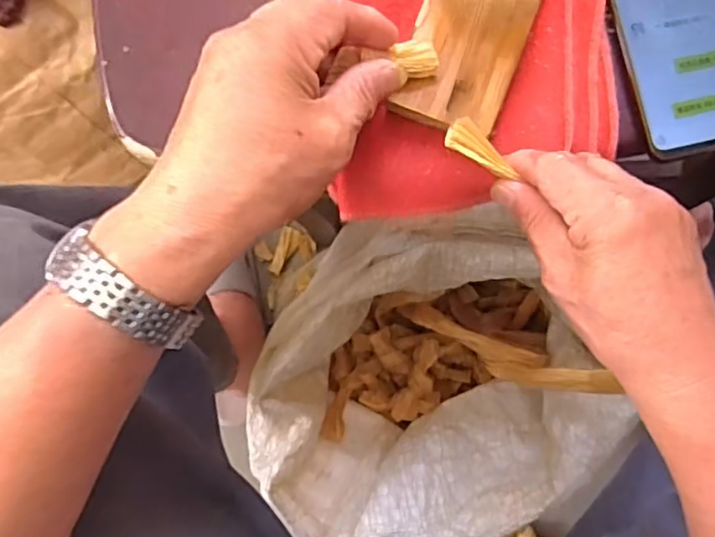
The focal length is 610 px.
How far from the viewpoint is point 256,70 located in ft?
0.85

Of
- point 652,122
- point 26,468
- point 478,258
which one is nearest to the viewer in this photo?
point 26,468

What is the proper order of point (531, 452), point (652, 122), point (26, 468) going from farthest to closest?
point (531, 452) → point (652, 122) → point (26, 468)

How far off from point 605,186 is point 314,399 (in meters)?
0.36

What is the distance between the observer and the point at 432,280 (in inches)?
20.79

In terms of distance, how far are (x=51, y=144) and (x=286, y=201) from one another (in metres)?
0.50

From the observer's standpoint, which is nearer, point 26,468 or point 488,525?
point 26,468

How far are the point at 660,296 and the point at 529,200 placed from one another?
8.2cm

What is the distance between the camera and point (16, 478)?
238 mm

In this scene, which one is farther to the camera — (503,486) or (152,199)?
(503,486)

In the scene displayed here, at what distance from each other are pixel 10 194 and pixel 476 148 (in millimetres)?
267

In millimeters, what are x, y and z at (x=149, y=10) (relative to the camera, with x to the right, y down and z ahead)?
(-114, -147, 385)

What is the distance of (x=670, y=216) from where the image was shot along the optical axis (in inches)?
9.92

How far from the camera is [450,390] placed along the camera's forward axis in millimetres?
666

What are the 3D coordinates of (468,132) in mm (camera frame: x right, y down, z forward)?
(57, -67, 301)

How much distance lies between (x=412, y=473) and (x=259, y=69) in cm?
39.6

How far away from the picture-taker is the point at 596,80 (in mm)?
341

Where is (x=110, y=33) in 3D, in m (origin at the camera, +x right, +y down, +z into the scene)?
(-0.132, -0.130, 0.378)

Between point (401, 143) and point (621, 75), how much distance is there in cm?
13.7

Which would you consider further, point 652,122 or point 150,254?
point 652,122

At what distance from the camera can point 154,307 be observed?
0.827 ft

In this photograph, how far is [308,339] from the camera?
496 millimetres

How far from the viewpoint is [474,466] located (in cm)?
56.0
